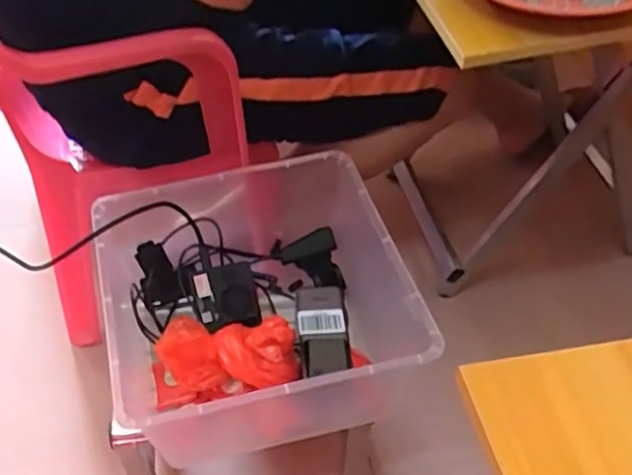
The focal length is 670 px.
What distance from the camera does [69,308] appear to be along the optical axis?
1007mm

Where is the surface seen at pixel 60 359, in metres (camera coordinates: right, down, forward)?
(-0.431, 0.204, 1.087)

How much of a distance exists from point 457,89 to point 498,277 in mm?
362

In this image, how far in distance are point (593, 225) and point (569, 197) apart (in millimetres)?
110

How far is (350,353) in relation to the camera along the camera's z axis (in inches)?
28.84

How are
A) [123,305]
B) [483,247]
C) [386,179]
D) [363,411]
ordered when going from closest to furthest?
[363,411]
[123,305]
[483,247]
[386,179]

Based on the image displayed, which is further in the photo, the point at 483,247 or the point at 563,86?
the point at 563,86

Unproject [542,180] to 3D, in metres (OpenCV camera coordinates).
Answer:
(0.318, -0.077, 1.001)

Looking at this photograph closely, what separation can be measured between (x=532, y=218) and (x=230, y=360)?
56.3cm

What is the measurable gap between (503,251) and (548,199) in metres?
0.111

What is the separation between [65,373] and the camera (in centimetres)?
109.3

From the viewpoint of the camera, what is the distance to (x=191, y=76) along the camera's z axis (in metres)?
0.752

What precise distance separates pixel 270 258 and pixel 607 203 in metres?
0.567

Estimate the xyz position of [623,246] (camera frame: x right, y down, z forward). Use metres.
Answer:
(0.513, 0.019, 1.186)

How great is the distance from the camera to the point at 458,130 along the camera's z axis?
1.356 meters

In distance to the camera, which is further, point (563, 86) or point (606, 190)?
point (563, 86)

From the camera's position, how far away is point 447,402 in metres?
0.870

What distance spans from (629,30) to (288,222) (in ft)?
1.415

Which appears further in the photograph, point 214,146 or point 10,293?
point 10,293

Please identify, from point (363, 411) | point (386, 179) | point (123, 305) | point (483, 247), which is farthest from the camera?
point (386, 179)

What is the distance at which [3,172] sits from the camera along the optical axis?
1.138 meters

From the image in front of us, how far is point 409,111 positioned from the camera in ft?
3.008

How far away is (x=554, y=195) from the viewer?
1.023 meters
